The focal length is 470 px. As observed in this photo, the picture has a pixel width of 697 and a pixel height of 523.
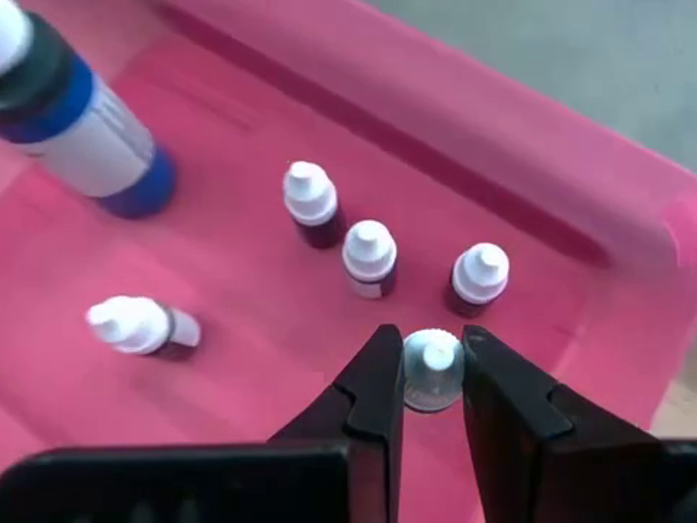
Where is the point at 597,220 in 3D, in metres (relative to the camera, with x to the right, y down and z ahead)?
(0.084, -0.014, 0.151)

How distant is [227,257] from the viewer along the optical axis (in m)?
0.19

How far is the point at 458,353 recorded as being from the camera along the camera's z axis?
95 millimetres

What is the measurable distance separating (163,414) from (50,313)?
0.06 metres

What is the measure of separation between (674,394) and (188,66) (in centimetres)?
24.5

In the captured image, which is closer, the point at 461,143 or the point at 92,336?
the point at 461,143

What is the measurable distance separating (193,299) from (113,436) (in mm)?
56

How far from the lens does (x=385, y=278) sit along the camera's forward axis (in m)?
0.16

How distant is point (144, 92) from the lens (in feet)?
0.73

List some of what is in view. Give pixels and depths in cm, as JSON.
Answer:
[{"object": "tiny food coloring bottle", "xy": [430, 365], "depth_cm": 9.1}, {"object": "larger bottle", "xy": [55, 102], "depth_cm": 13.8}, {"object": "pink bin", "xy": [643, 217], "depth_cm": 13.4}]

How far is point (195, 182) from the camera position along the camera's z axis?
0.21 m

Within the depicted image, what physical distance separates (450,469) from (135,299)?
0.12 meters

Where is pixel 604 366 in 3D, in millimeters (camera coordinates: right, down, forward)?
(93, 38, 163)

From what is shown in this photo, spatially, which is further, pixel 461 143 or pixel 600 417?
pixel 461 143

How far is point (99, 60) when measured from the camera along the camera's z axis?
0.756 ft

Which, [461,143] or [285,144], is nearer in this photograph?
[461,143]

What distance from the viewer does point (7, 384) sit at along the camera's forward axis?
188mm

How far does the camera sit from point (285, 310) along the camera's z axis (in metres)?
0.18
